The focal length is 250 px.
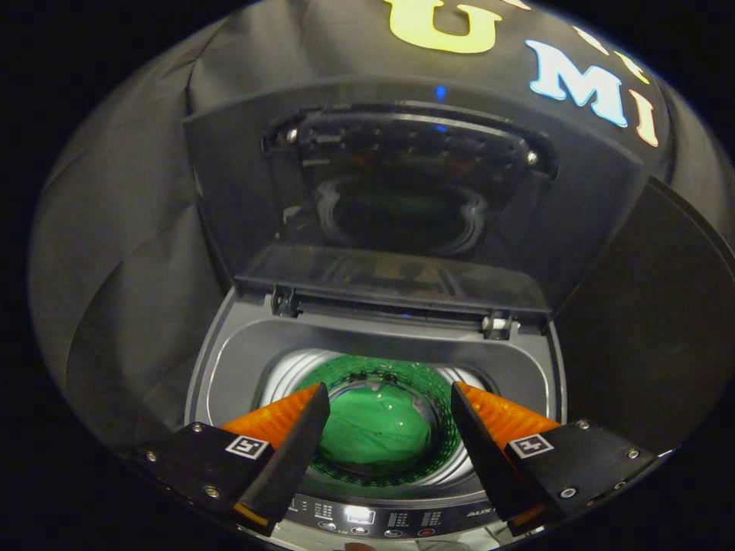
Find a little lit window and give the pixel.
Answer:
[358, 514]

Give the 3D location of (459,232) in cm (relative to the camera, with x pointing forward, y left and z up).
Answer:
(16.7, -6.5, 3.6)

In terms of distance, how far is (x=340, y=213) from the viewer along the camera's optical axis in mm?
173

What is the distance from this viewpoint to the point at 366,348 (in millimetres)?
236

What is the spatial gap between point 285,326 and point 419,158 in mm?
203

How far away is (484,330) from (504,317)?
0.025m

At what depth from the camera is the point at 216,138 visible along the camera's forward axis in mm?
132

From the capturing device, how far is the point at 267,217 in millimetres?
184

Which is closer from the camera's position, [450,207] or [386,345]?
[450,207]

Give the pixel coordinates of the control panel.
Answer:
(400,522)

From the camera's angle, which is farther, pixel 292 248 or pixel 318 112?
pixel 292 248

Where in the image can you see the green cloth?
[375, 428]

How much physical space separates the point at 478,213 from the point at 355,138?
0.099 meters

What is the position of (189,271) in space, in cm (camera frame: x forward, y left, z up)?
(50.0, 43.7, 1.7)

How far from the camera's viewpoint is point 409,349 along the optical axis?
0.228 m

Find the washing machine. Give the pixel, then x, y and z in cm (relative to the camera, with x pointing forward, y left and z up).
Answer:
(228, 360), at (20.5, 13.8, -9.1)

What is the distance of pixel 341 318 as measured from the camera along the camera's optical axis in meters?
0.234

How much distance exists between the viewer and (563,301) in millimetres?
187

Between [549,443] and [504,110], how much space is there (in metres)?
0.188

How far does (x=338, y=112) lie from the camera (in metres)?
0.120

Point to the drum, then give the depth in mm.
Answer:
(297, 371), 236 mm
